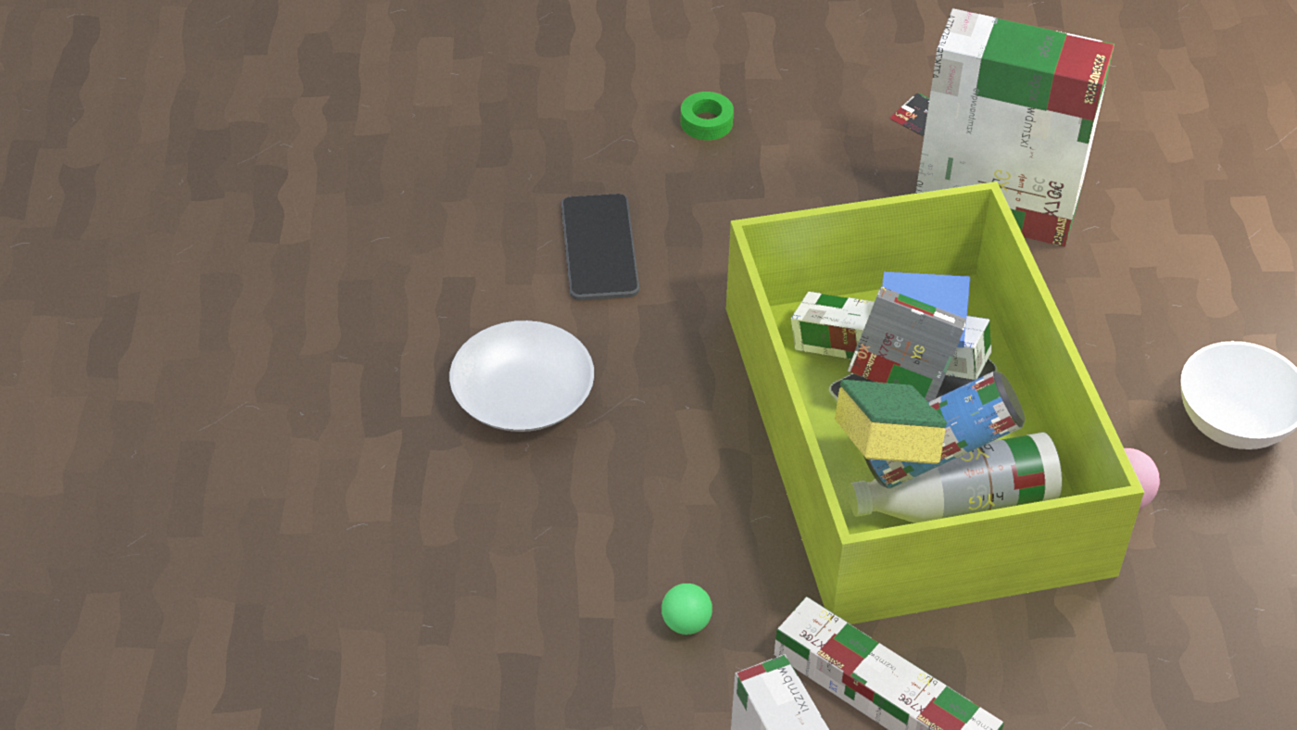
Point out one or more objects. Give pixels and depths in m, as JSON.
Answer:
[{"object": "bottle", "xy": [970, 483], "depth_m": 1.789}]

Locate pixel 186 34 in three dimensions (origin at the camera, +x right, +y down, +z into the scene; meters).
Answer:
(-0.509, -0.364, 2.266)

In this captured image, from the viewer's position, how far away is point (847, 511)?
6.019ft

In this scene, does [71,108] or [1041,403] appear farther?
[71,108]

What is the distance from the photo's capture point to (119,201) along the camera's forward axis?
2092 mm

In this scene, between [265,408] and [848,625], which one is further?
[265,408]

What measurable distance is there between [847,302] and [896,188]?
0.225 m

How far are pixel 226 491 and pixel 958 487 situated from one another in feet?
2.138

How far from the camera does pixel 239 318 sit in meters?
1.987

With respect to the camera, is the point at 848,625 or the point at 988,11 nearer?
the point at 848,625

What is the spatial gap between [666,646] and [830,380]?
335mm

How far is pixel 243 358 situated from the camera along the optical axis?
1.953 metres

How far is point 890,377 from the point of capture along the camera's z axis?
1.851m

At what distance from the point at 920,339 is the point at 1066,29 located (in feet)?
2.019

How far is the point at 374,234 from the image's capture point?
2.063m

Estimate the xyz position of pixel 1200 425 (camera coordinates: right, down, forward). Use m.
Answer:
(0.501, 0.055, 1.865)

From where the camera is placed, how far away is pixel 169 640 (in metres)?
1.742

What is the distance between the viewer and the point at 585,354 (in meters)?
1.921
